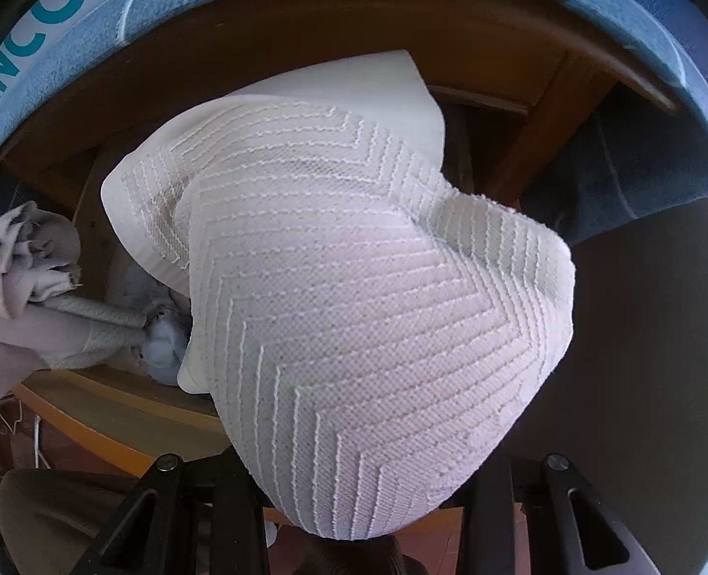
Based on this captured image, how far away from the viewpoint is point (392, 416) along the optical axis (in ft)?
0.155

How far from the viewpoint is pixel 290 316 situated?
0.165 feet

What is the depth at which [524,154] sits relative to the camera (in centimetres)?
11.2

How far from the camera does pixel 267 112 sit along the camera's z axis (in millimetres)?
60

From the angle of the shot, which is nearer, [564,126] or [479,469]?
[479,469]

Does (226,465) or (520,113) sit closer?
(226,465)

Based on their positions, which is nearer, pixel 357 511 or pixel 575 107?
pixel 357 511

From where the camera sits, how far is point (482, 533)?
3.9 cm

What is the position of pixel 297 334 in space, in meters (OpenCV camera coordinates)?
(-0.010, 0.008, 0.050)

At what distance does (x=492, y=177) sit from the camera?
143mm

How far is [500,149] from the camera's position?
0.127 metres

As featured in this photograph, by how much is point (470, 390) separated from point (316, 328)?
3.0 cm

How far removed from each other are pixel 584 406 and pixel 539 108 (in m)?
0.202

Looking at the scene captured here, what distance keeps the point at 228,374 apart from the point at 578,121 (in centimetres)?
14.0

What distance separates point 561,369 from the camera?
20.0cm

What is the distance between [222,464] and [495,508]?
0.221 ft

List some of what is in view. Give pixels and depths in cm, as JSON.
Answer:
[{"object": "cream ribbed garment", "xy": [364, 295], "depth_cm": 5.1}]

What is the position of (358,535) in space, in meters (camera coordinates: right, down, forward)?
(0.001, 0.057, 0.051)
